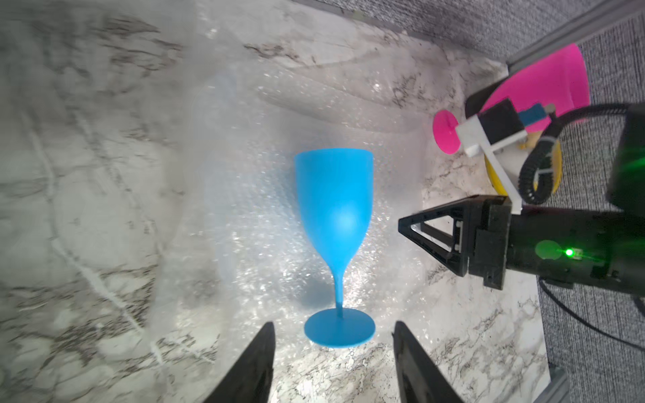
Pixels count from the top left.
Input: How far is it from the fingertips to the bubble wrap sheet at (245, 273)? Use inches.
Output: 6.5
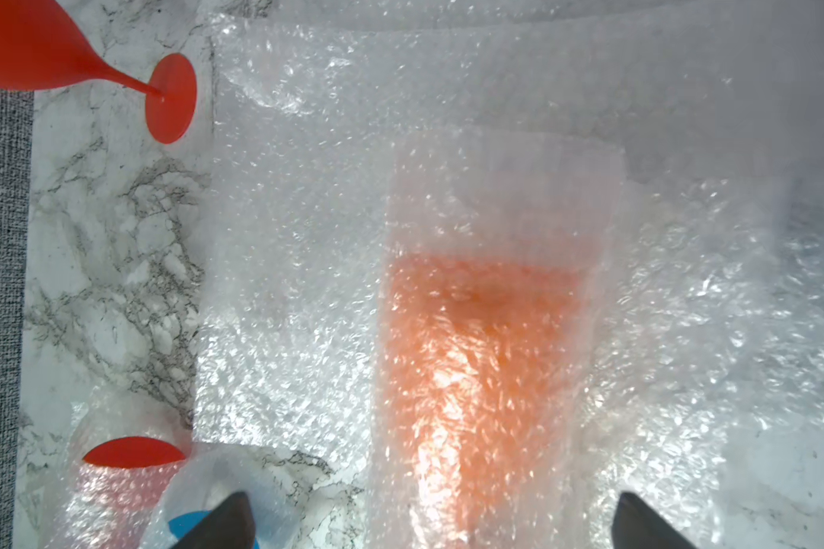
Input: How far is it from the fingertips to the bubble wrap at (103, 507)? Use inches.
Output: 12.7
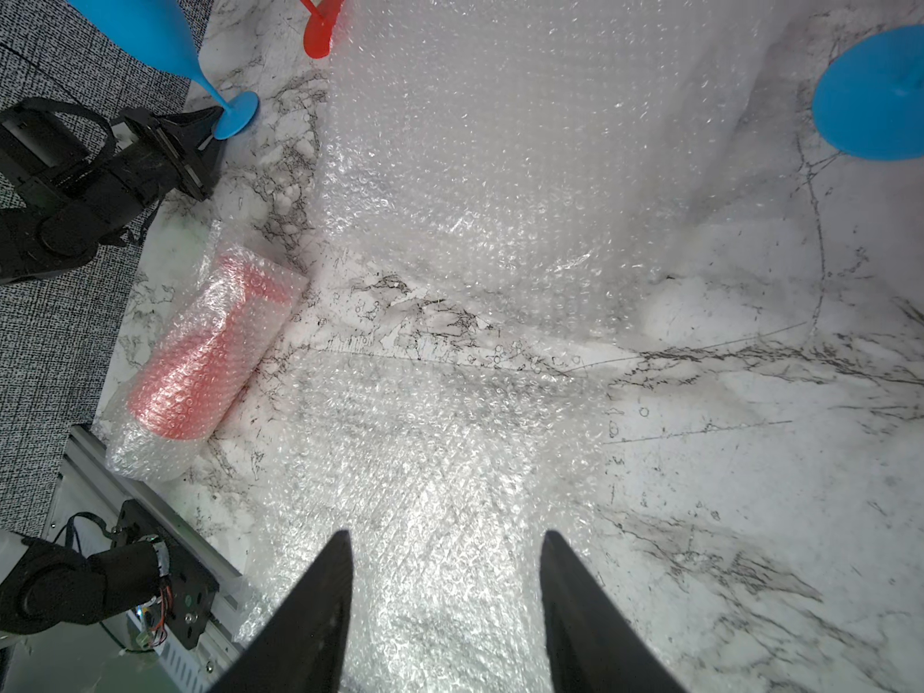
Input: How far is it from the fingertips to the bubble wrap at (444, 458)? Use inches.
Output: 9.0
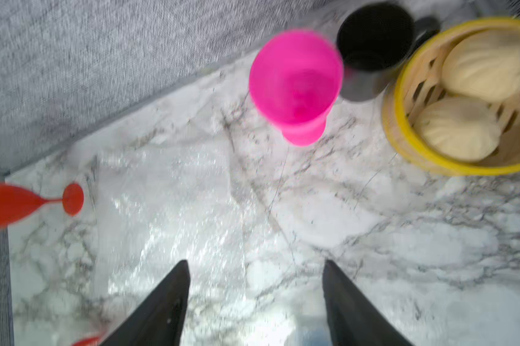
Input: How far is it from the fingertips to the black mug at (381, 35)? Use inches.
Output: 12.2
